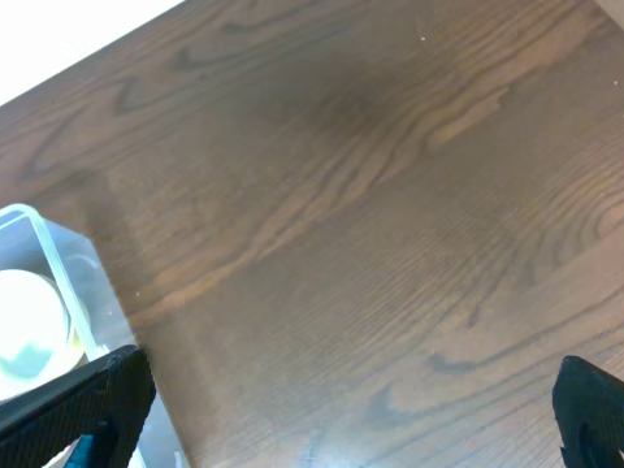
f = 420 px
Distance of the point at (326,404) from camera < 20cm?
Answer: No.
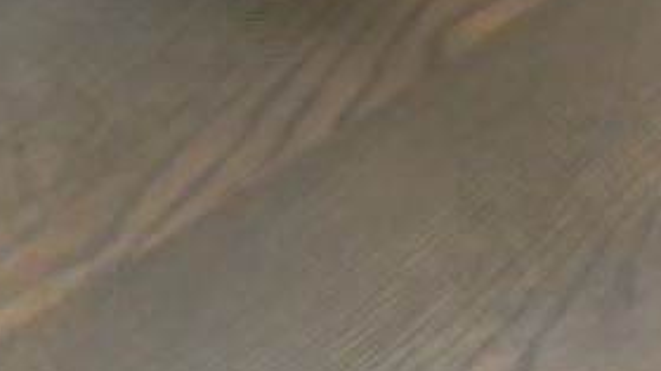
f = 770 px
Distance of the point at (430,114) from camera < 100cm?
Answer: Yes.
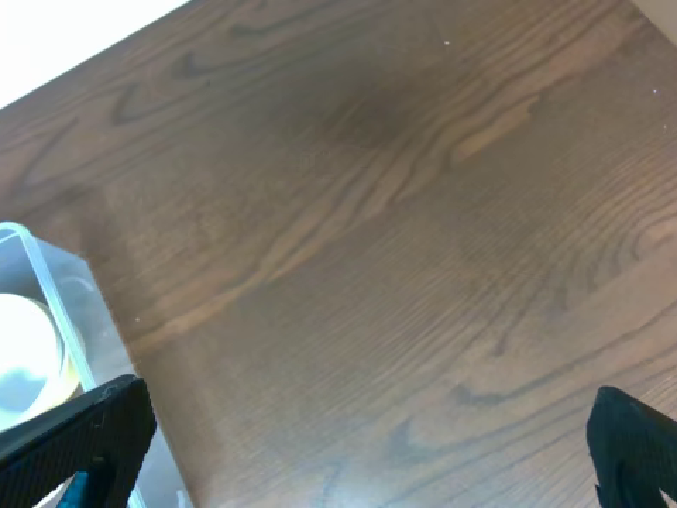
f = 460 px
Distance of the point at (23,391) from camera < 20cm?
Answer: No.
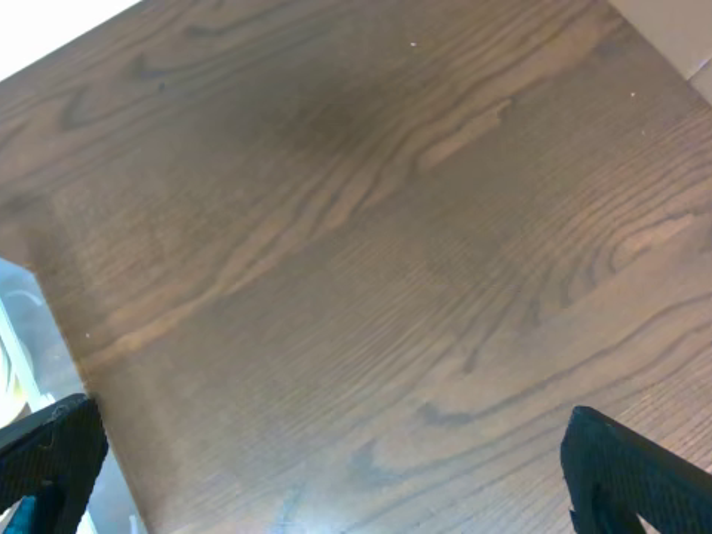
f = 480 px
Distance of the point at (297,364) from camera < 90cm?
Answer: Yes.
